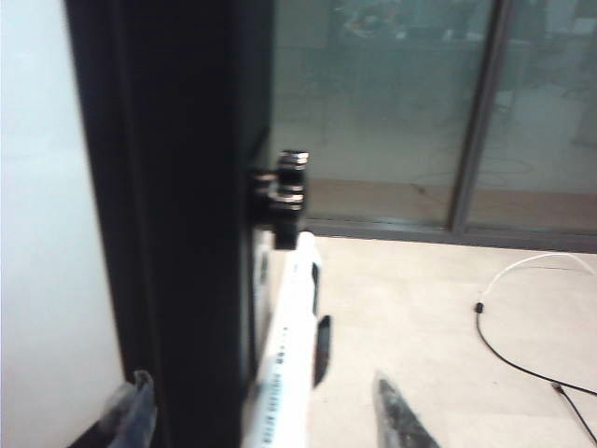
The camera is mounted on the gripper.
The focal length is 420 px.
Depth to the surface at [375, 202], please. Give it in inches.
73.0
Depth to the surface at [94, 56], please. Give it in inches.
2.9
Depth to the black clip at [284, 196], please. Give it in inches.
3.4
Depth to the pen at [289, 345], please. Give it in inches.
4.3
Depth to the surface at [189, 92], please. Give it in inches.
2.7
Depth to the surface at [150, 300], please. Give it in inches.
3.6
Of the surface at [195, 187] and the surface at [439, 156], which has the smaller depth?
surface at [195, 187]
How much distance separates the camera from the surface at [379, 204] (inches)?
73.3
